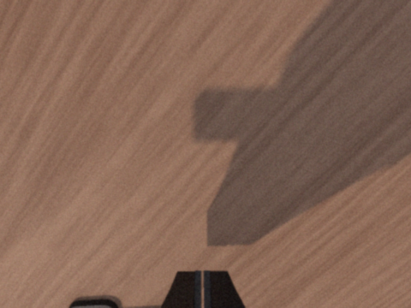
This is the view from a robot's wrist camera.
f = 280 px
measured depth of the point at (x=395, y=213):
12 cm.
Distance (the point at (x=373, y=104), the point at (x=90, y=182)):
11 cm.
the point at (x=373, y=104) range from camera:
10 cm.
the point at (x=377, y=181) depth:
11 cm.
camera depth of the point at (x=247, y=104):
10 cm.
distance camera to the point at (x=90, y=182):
11 cm.
